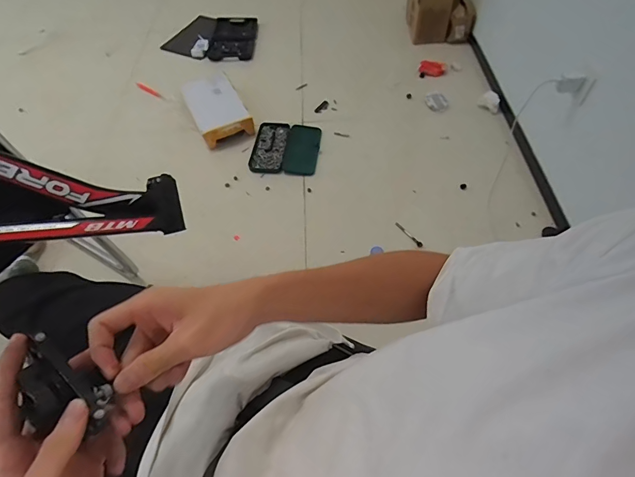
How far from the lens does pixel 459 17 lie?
4.976 ft

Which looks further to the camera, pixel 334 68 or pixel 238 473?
pixel 334 68

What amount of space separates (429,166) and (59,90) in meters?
1.612

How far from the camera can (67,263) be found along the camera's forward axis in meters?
1.183

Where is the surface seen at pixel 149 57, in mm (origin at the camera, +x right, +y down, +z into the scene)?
(-717, -772, 1650)

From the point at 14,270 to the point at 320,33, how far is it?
1.486 m

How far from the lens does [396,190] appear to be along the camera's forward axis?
1332 millimetres

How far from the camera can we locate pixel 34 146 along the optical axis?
1.385 meters

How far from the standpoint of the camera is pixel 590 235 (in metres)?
0.265

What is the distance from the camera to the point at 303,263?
1217mm

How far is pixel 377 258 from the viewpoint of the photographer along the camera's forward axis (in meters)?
0.389

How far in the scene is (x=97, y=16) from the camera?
2224 millimetres

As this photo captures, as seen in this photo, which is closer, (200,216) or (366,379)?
(366,379)

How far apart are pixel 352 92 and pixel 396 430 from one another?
1455 mm

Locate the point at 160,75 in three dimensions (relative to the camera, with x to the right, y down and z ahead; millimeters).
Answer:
(-655, -680, 1617)

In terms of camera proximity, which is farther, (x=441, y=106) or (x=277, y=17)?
(x=277, y=17)

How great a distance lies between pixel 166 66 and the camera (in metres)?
1.643

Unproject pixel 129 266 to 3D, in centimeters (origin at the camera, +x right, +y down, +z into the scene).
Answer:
(-50.9, 7.6, 104.5)

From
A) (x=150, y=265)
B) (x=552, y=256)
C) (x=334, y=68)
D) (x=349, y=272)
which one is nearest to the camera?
(x=552, y=256)

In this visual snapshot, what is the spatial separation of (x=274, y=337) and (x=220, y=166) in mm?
1039

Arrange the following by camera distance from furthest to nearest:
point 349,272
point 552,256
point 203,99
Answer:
1. point 203,99
2. point 349,272
3. point 552,256

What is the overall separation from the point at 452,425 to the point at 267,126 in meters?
1.406

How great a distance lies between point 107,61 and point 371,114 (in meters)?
1.268
